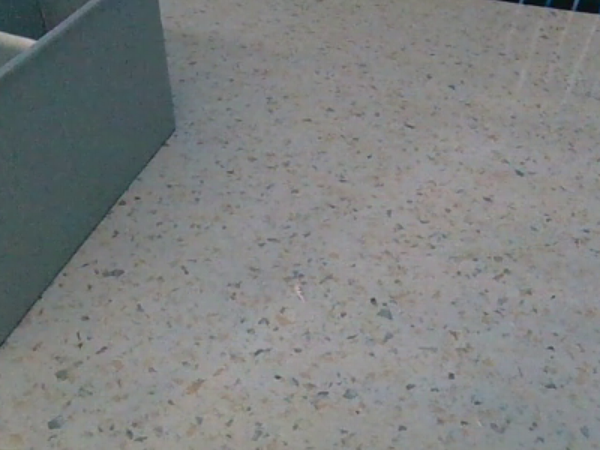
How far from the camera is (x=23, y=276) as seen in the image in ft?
0.64

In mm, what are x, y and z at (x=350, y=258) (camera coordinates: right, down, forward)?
(20, 13, 228)

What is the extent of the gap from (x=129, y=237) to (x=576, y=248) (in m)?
0.18

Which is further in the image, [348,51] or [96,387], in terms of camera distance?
[348,51]

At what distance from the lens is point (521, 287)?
0.22m

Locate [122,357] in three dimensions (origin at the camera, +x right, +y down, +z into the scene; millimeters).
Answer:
(-59, 44, 194)

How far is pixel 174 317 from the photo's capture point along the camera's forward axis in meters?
0.21

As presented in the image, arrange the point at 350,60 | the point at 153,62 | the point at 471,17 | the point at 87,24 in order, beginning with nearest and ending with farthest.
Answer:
the point at 87,24 < the point at 153,62 < the point at 350,60 < the point at 471,17

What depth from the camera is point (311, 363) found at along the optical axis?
193mm

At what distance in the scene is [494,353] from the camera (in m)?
0.20

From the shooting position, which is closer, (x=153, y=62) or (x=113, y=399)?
(x=113, y=399)

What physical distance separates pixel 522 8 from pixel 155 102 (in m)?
0.27

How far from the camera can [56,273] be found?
0.21m

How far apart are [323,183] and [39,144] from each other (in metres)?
0.12

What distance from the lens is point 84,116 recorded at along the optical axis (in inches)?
8.09

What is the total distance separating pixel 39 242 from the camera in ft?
0.65

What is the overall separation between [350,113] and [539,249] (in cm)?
11.7

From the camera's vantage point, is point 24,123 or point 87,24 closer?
point 24,123

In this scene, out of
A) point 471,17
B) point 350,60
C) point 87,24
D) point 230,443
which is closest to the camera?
point 230,443

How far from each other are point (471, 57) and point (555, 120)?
2.74 inches

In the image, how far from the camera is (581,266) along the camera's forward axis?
0.749 ft

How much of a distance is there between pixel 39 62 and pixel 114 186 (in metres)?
0.07

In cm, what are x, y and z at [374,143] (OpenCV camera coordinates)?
(3.5, -3.9, 28.2)
